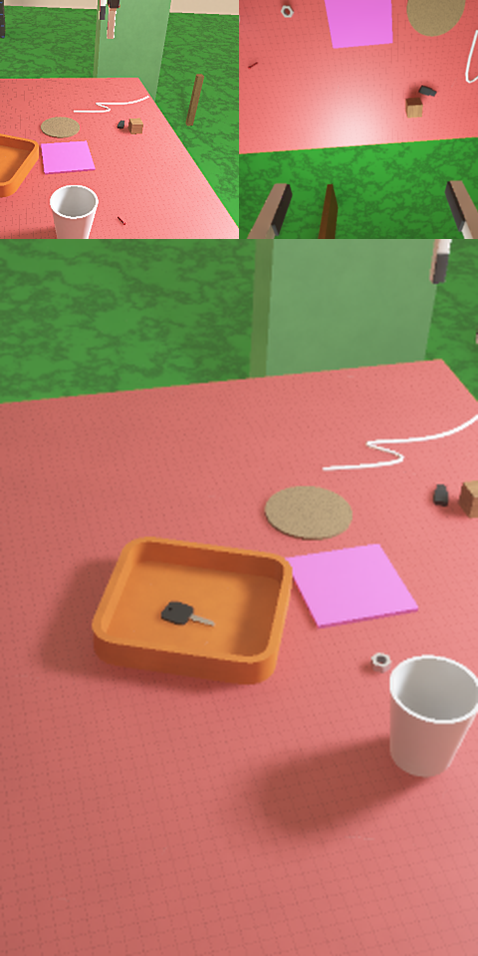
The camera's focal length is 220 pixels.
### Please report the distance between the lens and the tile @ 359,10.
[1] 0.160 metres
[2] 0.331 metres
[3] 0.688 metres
2

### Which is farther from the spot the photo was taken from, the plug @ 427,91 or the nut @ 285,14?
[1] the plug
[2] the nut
1

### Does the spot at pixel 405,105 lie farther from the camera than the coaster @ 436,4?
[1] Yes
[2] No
1

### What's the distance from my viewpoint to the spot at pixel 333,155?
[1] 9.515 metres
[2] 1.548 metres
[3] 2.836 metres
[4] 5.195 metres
2

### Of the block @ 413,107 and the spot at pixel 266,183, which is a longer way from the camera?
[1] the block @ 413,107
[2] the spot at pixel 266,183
2

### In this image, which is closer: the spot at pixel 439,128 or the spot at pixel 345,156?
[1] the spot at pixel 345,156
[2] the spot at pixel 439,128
2

